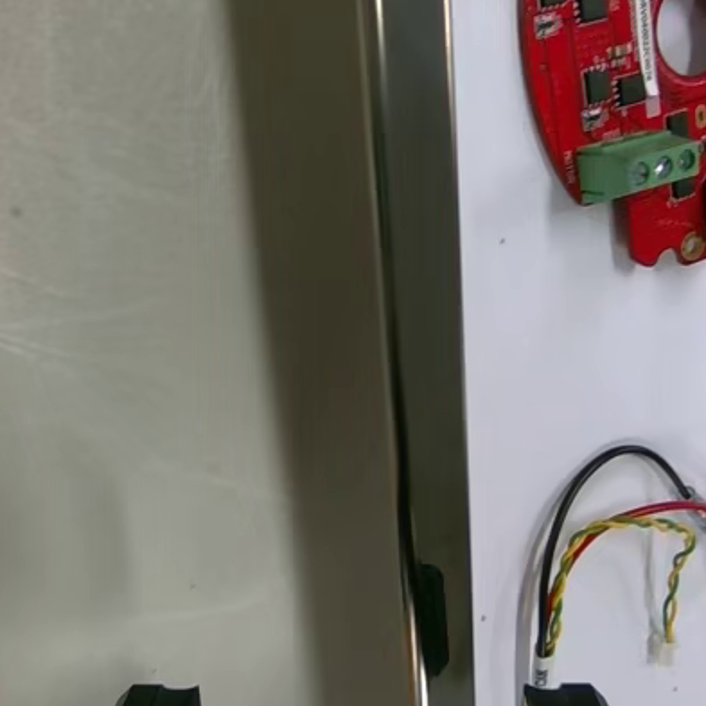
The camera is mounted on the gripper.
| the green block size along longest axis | 2.5 cm |
